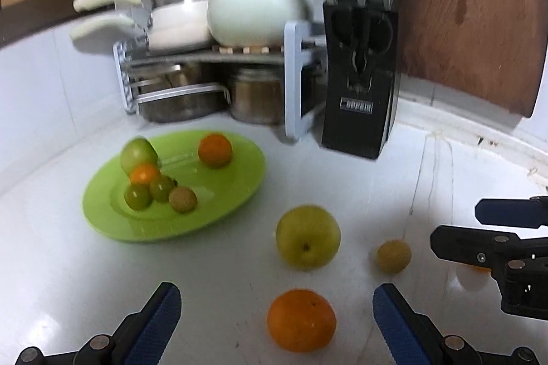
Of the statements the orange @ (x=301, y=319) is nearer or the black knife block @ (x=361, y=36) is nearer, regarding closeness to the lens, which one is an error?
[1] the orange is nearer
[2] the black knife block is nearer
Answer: [2] the black knife block is nearer
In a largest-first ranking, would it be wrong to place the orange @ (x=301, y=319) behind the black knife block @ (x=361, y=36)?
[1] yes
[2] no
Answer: [2] no
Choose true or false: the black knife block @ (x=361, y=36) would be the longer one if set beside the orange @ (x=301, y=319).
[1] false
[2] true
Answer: [2] true
